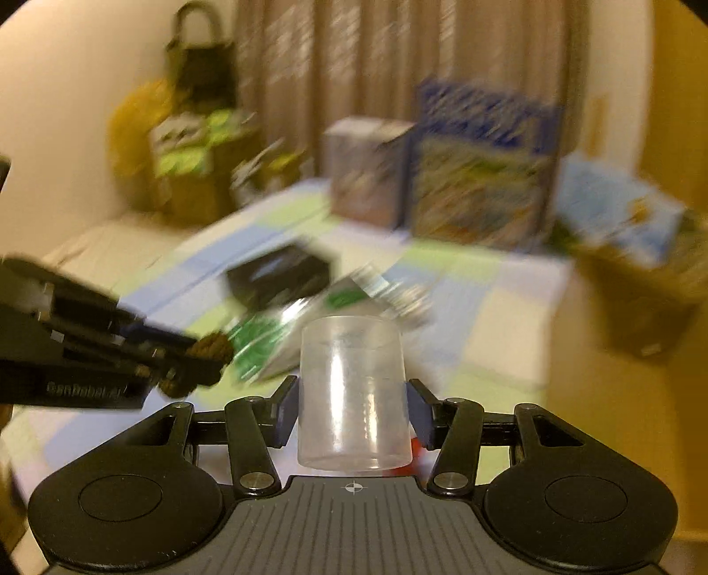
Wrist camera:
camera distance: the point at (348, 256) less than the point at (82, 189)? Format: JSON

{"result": true}

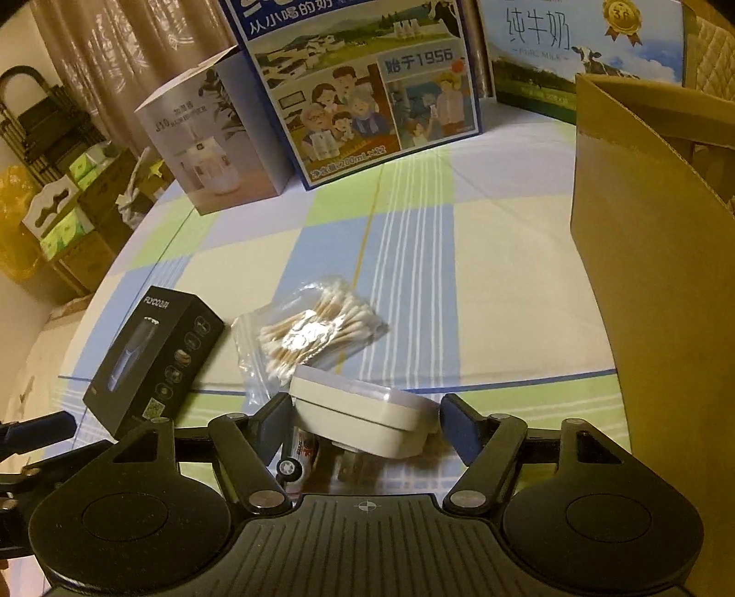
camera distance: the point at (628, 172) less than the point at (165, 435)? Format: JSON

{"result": false}

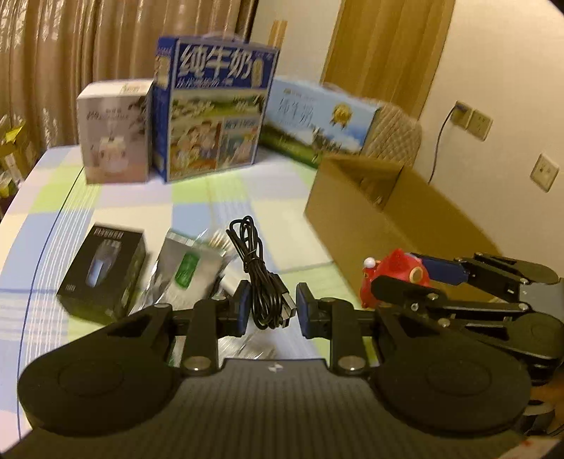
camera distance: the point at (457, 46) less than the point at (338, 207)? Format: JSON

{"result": false}

